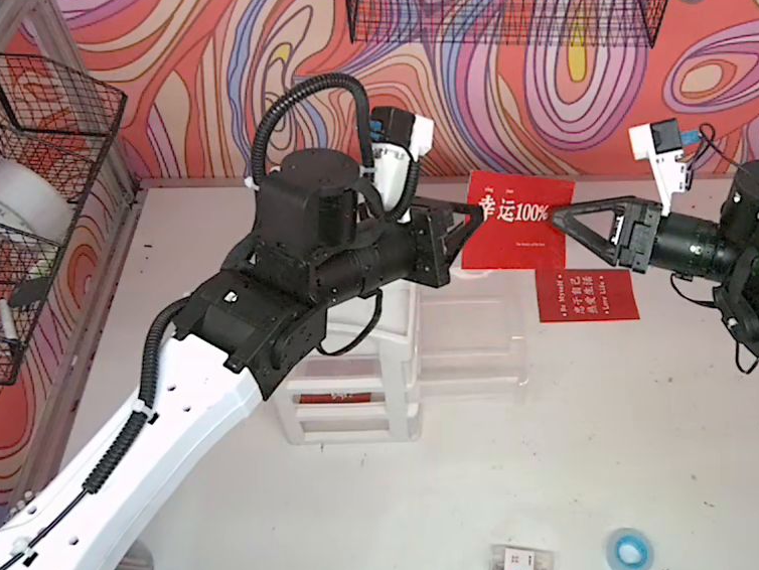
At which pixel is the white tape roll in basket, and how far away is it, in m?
(0, 190), 0.767 m
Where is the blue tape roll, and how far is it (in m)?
(631, 552), 0.848 m
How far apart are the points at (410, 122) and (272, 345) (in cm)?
22.1
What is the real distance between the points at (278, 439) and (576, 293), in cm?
46.7
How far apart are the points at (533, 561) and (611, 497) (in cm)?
13.5
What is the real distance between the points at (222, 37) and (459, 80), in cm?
35.2
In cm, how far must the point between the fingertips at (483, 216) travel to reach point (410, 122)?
12.5
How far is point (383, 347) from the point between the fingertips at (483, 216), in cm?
18.6
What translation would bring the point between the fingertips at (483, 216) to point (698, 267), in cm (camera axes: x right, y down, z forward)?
20.4, 4.8, 1.4
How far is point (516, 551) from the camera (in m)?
0.833
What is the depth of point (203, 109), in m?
1.159
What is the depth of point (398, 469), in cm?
92.2
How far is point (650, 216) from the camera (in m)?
0.679
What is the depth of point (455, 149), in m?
1.223
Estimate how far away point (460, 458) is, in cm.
92.6
